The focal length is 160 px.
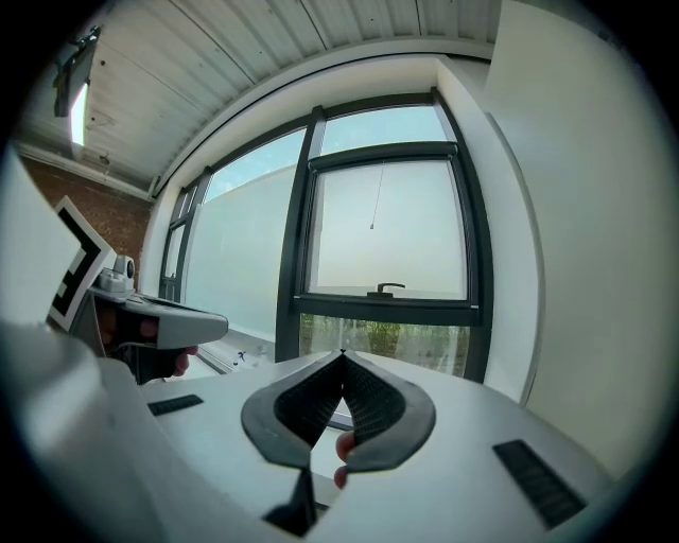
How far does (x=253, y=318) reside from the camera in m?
0.97

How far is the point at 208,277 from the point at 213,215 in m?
0.64

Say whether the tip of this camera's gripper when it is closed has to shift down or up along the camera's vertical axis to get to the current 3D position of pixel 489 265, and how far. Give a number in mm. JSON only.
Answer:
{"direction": "up", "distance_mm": 79}

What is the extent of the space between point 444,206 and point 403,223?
233 millimetres

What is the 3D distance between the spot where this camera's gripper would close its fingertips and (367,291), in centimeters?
67.4

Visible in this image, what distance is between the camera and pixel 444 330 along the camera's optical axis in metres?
0.65

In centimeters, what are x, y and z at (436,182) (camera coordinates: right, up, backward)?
(50.4, 48.1, -72.5)

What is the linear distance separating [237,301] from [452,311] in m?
1.31

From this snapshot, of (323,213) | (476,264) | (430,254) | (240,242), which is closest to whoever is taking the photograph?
(476,264)

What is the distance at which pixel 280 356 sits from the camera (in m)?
0.74

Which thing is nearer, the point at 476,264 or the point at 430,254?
the point at 476,264

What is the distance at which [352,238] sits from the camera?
82.8cm

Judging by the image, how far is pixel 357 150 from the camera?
0.78 meters

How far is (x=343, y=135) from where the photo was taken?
3.166ft

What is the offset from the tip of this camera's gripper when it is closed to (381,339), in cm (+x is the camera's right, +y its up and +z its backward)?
(19.3, -27.5, -62.3)

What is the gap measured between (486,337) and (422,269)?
40.1cm

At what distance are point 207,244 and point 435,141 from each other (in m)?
1.99

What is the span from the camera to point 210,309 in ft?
3.80

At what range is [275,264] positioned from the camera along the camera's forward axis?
0.95m

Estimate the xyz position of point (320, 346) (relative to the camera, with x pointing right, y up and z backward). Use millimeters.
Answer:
(-120, -403, -818)

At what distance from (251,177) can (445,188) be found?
1.49 m

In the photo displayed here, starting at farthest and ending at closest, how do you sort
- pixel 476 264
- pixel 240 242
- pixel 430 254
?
1. pixel 240 242
2. pixel 430 254
3. pixel 476 264

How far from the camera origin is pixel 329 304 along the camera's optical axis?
2.430 feet

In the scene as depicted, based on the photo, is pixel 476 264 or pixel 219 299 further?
pixel 219 299

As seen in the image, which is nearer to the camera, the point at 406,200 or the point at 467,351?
the point at 467,351

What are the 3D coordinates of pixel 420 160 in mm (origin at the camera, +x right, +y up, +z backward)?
(414, 596, -703)

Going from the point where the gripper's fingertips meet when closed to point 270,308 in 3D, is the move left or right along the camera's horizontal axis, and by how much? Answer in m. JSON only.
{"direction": "left", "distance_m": 0.444}
